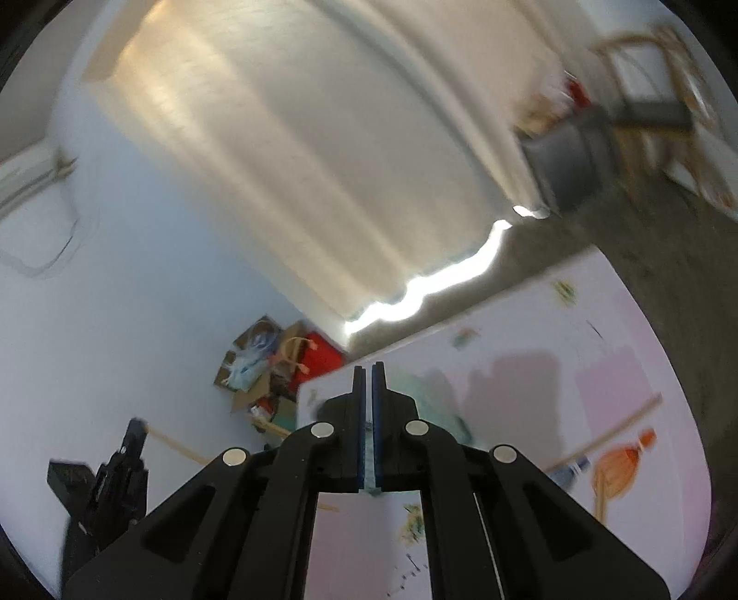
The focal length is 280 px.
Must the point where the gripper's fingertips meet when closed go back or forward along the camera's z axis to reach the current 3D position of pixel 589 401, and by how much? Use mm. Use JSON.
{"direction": "forward", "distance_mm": 128}

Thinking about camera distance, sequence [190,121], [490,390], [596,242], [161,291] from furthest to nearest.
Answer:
1. [161,291]
2. [190,121]
3. [596,242]
4. [490,390]

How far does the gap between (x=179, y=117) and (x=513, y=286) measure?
5.920 feet

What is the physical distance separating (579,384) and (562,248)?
0.963 m

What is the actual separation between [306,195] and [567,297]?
118.9 centimetres

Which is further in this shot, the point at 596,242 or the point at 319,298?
the point at 319,298

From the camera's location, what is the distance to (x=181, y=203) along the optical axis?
3.599 ft

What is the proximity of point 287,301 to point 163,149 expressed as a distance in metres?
1.088

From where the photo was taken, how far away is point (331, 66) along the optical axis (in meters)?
0.894

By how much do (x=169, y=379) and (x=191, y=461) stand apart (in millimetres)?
446

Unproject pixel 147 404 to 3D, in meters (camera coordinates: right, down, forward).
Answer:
(-1.087, 0.496, 1.065)

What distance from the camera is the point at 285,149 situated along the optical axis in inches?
44.57

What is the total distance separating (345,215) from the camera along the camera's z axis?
1.319 m

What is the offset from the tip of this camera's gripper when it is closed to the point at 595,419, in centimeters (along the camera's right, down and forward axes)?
(27.5, 9.9, 10.7)

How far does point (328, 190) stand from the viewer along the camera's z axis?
1247 mm

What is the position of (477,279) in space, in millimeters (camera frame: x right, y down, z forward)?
(529, -120, 1265)

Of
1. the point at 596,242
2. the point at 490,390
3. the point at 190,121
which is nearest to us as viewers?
the point at 490,390

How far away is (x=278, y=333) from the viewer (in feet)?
4.916

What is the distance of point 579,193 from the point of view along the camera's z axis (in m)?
0.999

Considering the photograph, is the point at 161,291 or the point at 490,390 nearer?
the point at 490,390

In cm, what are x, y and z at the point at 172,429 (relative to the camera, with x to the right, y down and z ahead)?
(-97.5, 63.1, 111.6)

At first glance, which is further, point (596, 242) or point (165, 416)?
point (165, 416)

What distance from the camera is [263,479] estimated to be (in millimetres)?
62

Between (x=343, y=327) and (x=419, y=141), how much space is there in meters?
1.098

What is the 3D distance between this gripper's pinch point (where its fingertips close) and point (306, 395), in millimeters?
632

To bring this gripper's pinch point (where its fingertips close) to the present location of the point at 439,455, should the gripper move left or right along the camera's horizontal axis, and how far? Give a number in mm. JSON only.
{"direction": "right", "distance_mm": 18}

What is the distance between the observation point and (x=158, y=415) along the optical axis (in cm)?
108.6
